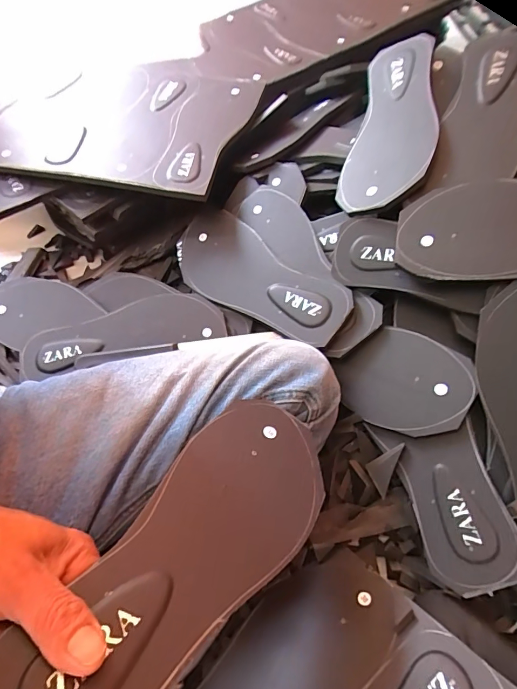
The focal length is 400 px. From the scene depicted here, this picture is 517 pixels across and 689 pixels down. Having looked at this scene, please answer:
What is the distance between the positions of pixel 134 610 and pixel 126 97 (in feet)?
2.194

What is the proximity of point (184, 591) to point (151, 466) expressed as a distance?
12.1cm

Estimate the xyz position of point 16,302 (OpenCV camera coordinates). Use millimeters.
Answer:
(-315, -55, 524)

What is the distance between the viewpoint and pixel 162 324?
1.588 feet

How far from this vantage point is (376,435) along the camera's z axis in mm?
406

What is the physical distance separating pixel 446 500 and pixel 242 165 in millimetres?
463

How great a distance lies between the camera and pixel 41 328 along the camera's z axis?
50.7 cm

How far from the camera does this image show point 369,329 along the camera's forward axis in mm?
416

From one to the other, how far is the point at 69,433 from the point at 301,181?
15.81 inches

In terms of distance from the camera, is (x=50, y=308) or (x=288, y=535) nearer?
(x=288, y=535)

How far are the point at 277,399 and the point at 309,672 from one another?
21.1 centimetres

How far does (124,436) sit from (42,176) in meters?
0.385

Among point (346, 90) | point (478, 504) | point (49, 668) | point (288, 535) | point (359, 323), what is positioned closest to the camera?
point (49, 668)

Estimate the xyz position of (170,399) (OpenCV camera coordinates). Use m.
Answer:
(-0.078, 0.048, 0.355)

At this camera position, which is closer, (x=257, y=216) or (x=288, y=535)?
(x=288, y=535)

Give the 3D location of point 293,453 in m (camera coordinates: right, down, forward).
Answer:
(0.028, 0.086, 0.319)

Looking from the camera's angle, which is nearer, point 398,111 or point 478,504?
point 478,504

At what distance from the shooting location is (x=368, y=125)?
1.543ft

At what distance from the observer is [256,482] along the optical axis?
0.962ft

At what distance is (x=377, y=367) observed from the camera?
1.381 feet

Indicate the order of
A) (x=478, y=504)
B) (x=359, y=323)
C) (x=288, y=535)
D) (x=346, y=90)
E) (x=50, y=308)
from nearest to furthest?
(x=288, y=535) < (x=478, y=504) < (x=359, y=323) < (x=50, y=308) < (x=346, y=90)

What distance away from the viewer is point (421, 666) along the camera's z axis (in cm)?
29.2

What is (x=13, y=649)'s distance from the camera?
7.39 inches
